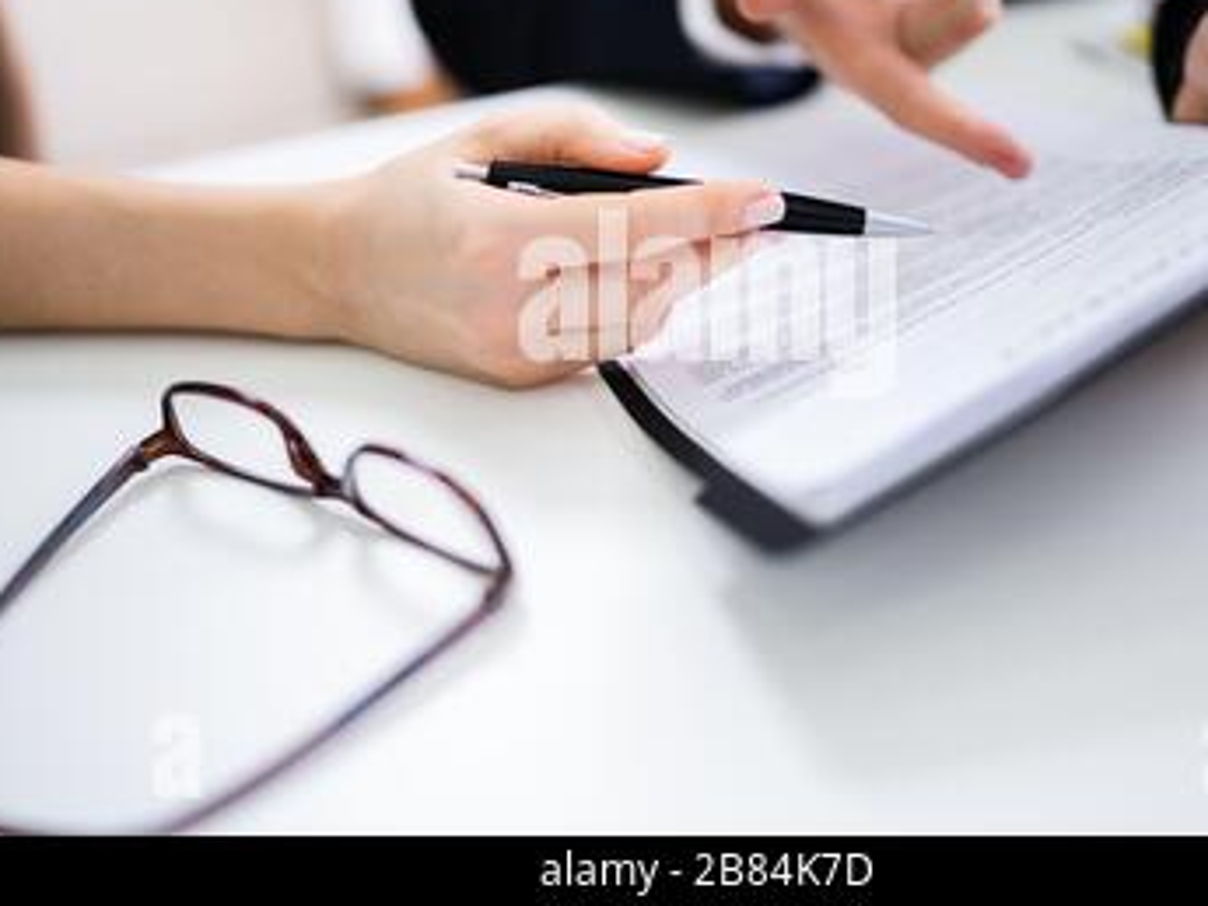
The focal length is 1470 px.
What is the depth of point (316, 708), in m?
0.369
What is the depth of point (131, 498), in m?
0.440
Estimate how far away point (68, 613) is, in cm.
40.4
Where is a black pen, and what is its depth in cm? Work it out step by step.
Position in the image: (649, 183)
Endpoints: (456, 169), (929, 232)
Apparent size = sqrt((929 - 456)^2 + (232 - 169)^2) = 477 px
True size: about 14.6 cm
Depth = focal length * true size / apparent size = 1470 * 14.6 / 477 = 45.0 cm
